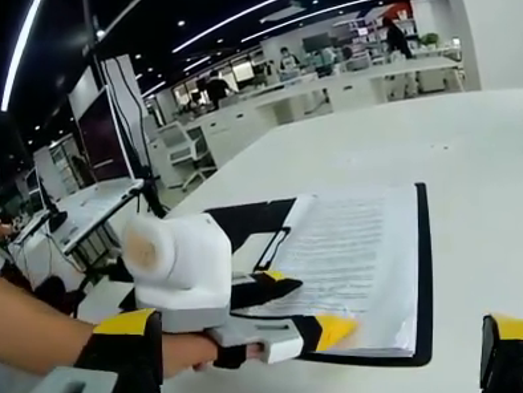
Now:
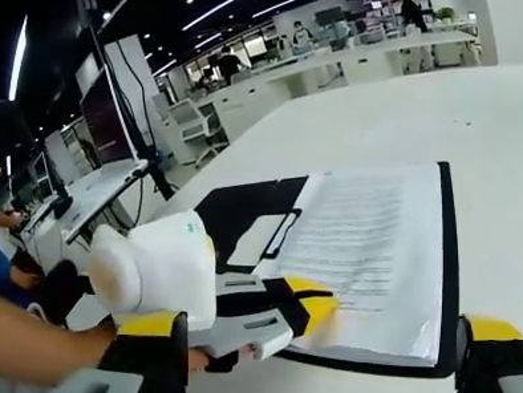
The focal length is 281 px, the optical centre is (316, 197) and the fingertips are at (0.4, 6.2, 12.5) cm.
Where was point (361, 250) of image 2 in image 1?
[346, 261]
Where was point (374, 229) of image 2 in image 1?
[358, 242]
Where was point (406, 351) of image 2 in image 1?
[389, 344]
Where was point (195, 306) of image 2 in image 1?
[215, 286]
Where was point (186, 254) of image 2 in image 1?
[211, 238]
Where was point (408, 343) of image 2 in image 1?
[391, 337]
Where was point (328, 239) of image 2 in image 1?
[316, 253]
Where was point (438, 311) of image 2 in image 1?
[415, 309]
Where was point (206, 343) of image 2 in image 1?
[215, 325]
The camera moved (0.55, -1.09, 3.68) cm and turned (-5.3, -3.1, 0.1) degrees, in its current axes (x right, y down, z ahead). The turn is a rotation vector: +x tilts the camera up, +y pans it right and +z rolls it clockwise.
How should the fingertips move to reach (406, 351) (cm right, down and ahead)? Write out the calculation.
In image 1: (389, 344)
Lens distortion: too large to triangulate
Depth by eye ≈ 17.9 cm
Right of the camera ≈ 6.7 cm
Down from the camera ≈ 11.5 cm
Offset = (right, down, depth) − fingertips = (6.7, 11.5, 17.9) − (0.4, 6.2, 12.5) = (6.3, 5.3, 5.4) cm
Is that point where the fingertips would close? no
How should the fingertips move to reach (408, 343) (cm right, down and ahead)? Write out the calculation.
In image 1: (391, 337)
Lens distortion: too large to triangulate
Depth by eye ≈ 18.4 cm
Right of the camera ≈ 7.0 cm
Down from the camera ≈ 11.1 cm
Offset = (right, down, depth) − fingertips = (7.0, 11.1, 18.4) − (0.4, 6.2, 12.5) = (6.6, 4.9, 5.9) cm
Is that point where the fingertips would close? no
